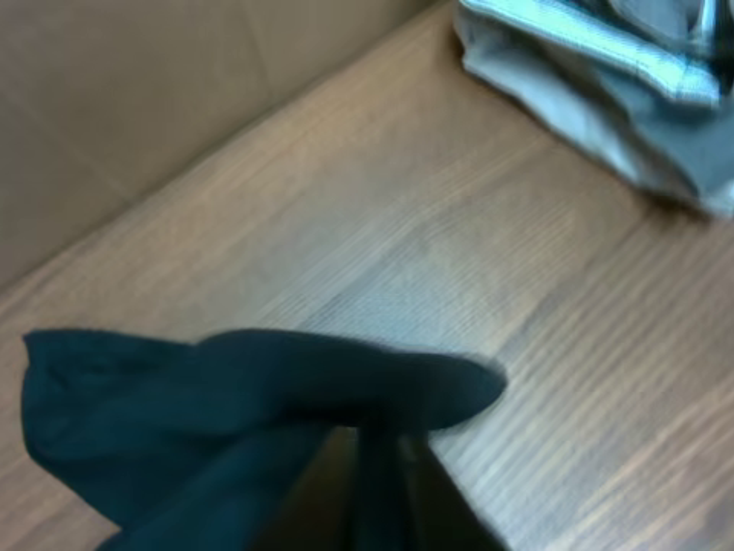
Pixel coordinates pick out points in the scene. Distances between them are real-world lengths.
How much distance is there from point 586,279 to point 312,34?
0.28 metres

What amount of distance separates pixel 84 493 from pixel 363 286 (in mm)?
232

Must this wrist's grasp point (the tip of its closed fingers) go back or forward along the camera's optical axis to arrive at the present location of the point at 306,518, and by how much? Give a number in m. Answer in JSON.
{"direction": "back", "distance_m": 0.030}

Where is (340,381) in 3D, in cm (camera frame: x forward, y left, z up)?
(34.0, 1.8, -7.2)

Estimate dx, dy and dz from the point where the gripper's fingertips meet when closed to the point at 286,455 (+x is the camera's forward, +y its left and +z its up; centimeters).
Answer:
(22.4, 5.3, -8.1)

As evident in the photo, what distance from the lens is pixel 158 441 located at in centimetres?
32.3

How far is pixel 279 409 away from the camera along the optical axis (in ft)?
1.09

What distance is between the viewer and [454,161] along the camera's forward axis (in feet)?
1.31

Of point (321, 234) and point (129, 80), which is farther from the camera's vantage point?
point (321, 234)

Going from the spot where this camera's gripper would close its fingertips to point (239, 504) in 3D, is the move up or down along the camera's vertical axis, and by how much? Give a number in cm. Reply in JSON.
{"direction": "down", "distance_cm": 11.0}

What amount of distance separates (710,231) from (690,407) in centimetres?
13.6

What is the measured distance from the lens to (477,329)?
356 millimetres

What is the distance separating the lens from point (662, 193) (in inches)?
15.06

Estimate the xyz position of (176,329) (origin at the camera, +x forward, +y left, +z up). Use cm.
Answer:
(36.6, 13.9, -4.0)

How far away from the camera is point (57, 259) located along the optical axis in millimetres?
387

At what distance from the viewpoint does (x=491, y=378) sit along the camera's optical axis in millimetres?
345

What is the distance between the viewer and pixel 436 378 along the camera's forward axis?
0.35 meters

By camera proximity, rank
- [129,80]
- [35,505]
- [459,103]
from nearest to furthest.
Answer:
[129,80] < [35,505] < [459,103]

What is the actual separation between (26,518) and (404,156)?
14.51 inches

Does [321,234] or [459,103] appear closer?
[321,234]

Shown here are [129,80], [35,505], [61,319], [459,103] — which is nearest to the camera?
[129,80]

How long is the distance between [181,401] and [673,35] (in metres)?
0.39

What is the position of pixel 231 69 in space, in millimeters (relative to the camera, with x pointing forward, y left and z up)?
(362, 98, 149)

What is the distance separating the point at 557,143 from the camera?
39.9cm

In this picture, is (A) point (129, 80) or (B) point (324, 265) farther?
(B) point (324, 265)

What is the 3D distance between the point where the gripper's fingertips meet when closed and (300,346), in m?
0.26

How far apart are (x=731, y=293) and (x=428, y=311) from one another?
224mm
